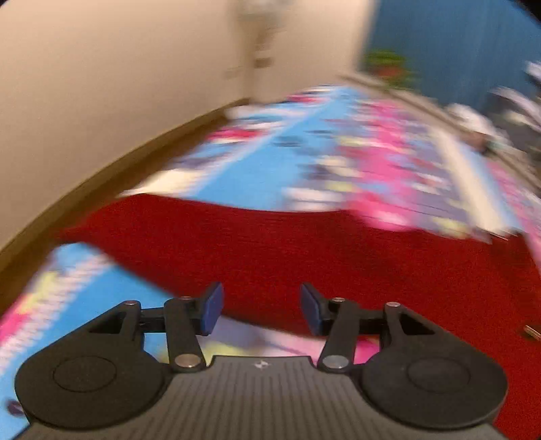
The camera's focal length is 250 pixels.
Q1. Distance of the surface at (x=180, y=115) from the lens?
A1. 139.1 cm

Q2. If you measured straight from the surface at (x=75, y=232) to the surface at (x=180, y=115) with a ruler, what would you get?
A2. 136.0 cm

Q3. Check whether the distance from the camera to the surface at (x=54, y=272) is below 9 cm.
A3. no

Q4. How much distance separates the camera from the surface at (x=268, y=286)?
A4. 24.7 cm

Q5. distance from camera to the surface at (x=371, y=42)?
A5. 167.1 cm

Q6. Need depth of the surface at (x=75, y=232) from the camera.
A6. 25.2 cm

